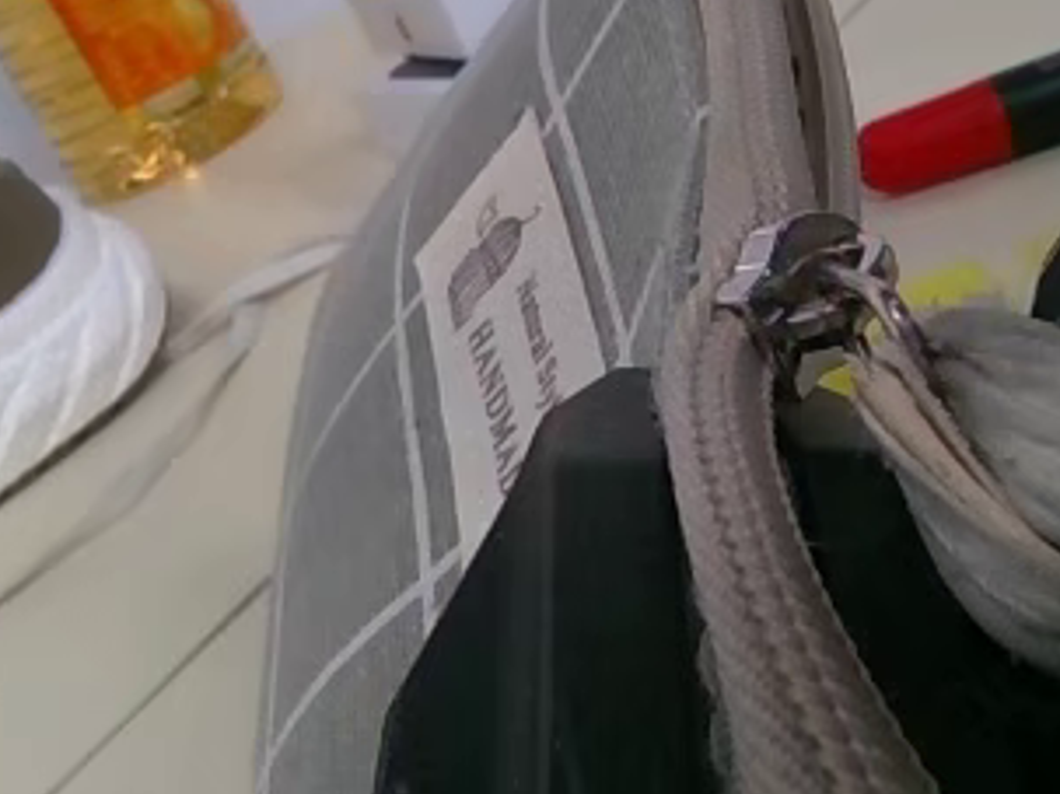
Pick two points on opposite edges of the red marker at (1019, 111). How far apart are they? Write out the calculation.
Physical size: about 1.8 cm
Edges: (1005, 70), (1034, 153)
Size in the image = sqrt((1034 - 1005)^2 + (153 - 70)^2) = 88 px
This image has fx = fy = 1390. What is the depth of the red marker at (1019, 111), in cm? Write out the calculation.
Distance = focal length * physical size / size in the image = 1390 * 1.8 / 88 = 28.4 cm
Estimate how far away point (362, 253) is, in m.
0.187
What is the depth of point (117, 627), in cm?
27.6
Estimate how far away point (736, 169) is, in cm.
9.8
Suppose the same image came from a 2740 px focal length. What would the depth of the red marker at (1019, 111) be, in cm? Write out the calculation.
Distance = focal length * physical size / size in the image = 2740 * 1.8 / 88 = 56.0 cm
